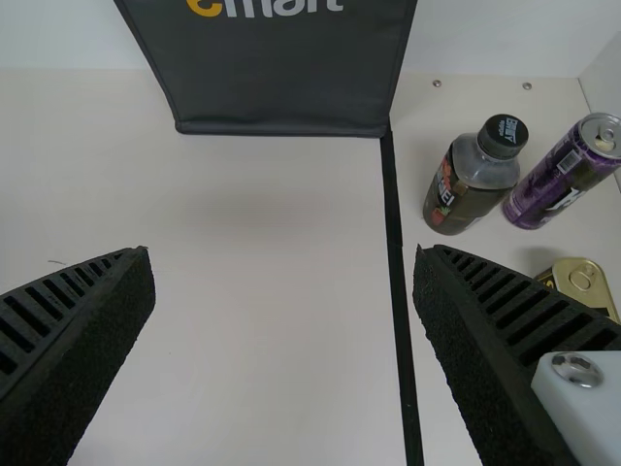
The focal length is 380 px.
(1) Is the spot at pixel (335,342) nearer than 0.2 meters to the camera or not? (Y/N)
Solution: N.
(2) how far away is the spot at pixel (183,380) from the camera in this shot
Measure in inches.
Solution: Its depth is about 16.0 inches.
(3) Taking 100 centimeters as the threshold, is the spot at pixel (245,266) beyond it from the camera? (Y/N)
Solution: N.
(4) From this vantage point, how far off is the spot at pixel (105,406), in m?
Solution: About 0.393 meters.
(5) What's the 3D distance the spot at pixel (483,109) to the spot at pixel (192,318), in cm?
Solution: I'd say 50.9 centimeters.
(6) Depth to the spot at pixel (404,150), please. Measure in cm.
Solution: The camera is 53.8 centimeters from the spot at pixel (404,150).
